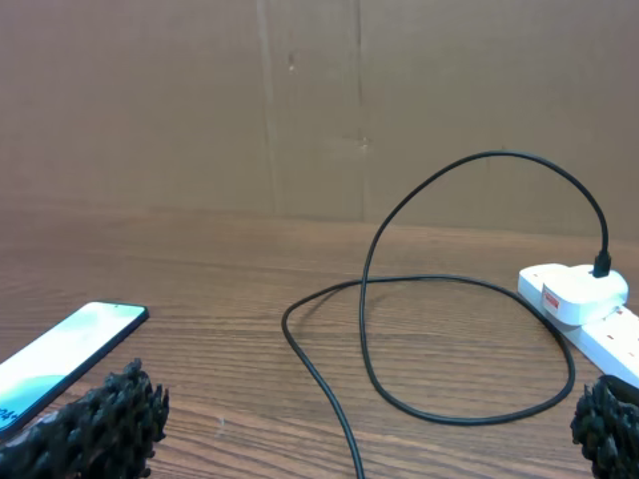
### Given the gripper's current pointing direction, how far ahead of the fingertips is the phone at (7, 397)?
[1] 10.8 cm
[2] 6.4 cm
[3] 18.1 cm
3

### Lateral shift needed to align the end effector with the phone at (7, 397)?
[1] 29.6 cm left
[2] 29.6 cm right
1

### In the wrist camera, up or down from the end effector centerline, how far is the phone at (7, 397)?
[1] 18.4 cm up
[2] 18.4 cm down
2

